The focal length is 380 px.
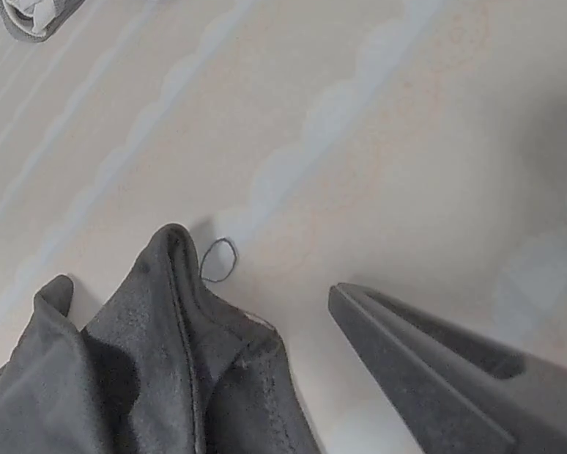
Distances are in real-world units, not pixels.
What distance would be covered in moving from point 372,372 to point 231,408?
0.042 m

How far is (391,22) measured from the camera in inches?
4.91

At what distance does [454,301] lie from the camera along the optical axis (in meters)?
0.104

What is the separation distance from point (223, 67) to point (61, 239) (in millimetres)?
125

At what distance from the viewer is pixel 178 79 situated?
0.555ft

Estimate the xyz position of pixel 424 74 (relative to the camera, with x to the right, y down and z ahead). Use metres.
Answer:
(0.047, -0.044, 0.117)

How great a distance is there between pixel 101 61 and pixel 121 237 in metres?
0.129

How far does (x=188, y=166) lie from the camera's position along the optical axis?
154mm

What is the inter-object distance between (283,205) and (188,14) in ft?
0.404

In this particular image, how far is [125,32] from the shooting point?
0.204 meters

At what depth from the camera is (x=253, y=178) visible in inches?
5.47

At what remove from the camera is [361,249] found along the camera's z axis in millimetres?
117

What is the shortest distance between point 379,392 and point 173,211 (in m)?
0.098

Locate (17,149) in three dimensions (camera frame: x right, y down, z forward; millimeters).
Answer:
(-202, -51, 240)

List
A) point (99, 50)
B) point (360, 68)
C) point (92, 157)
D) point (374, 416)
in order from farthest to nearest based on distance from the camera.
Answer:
point (99, 50) → point (92, 157) → point (360, 68) → point (374, 416)

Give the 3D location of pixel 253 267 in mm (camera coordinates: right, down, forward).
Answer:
(-10, 13, 132)

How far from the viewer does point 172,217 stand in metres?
0.152

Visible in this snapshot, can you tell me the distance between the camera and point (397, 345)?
87 millimetres

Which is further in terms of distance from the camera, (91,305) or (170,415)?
(91,305)

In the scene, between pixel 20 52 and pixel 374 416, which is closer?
pixel 374 416

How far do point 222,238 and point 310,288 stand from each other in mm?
37

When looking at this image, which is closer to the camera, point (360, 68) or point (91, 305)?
point (360, 68)

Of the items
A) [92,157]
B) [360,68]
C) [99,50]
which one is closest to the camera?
[360,68]
